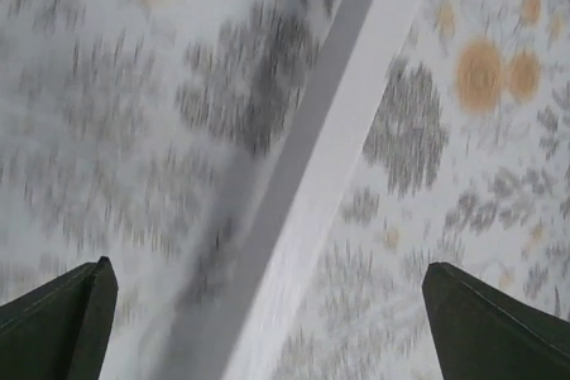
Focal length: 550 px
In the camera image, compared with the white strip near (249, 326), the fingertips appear higher.
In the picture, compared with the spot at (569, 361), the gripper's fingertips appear higher.
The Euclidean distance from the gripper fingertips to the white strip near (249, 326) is 9.2 centimeters.
